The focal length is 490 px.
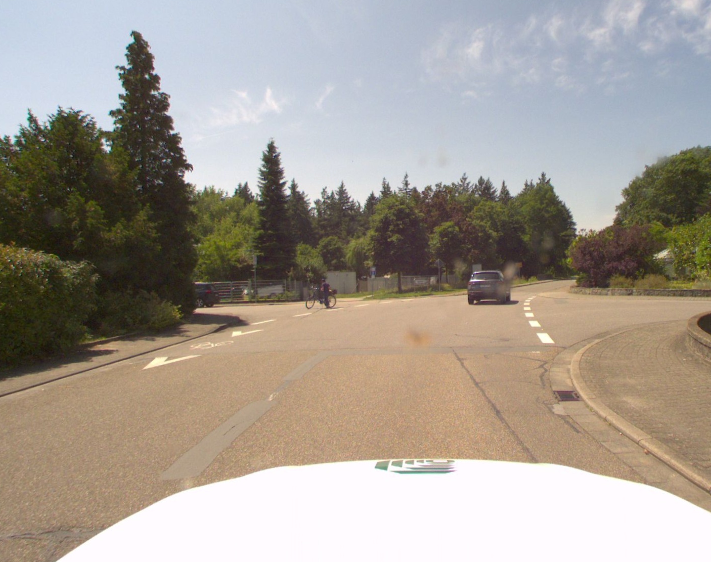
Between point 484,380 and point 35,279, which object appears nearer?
point 484,380

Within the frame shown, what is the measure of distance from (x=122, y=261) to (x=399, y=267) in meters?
31.2

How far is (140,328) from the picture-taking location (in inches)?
614

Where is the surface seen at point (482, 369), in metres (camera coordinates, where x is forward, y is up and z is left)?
(7.75, -1.40, -2.07)

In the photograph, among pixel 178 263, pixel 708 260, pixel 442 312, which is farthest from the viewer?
pixel 708 260

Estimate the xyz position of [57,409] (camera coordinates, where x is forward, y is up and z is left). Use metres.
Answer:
(6.72, -1.61, 3.73)

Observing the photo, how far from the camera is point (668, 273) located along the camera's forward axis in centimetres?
3259

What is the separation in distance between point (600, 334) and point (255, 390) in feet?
27.0

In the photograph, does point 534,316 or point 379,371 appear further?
point 534,316

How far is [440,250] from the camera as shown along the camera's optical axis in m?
49.4

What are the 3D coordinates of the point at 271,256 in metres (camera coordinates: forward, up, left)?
(42.55, 2.07, 6.90)

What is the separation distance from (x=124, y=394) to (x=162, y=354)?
4.46 metres

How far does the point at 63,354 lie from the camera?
11.7 m

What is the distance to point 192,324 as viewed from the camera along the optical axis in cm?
1791

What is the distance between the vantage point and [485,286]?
21888 mm

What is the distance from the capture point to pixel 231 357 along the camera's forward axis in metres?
10.4

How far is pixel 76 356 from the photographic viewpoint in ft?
38.1

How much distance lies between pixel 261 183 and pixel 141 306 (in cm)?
2938

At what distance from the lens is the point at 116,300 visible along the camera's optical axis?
1585 cm

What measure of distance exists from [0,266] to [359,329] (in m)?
8.00

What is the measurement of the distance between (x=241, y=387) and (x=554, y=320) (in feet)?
33.1

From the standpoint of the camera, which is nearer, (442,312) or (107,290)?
(107,290)

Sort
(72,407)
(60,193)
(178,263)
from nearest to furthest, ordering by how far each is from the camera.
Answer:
(72,407) < (60,193) < (178,263)
